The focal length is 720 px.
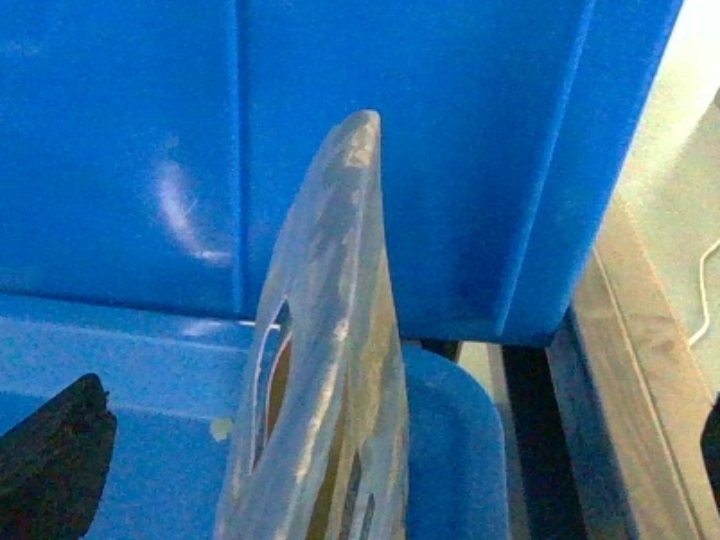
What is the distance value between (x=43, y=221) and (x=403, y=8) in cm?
14.6

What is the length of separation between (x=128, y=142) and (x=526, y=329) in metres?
0.16

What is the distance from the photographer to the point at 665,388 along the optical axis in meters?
0.27

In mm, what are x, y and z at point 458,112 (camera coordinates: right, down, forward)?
(30, -47, 214)

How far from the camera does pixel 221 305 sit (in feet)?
0.88

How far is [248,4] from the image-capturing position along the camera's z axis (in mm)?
194

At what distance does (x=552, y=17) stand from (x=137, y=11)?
0.12 m

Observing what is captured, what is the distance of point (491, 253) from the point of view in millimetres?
250

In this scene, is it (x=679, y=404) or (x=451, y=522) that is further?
(x=679, y=404)

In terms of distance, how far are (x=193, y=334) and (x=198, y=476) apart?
5.0 centimetres

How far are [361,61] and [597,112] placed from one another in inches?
2.86

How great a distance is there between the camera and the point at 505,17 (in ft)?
0.64

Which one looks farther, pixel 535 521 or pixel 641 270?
pixel 641 270

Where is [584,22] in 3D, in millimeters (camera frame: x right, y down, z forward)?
(62, -68, 196)

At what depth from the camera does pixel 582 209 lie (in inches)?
9.43

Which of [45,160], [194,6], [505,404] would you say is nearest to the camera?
[194,6]

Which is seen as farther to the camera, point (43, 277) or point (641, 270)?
point (641, 270)

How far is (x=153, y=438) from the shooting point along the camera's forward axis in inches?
10.24

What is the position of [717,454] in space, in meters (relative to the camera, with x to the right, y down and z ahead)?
(0.049, 0.025, 0.100)

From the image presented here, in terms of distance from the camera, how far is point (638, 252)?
0.34 m

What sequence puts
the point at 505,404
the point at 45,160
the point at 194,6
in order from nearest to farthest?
the point at 194,6
the point at 45,160
the point at 505,404

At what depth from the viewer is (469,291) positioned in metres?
0.26

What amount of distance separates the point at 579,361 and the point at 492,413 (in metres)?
0.05
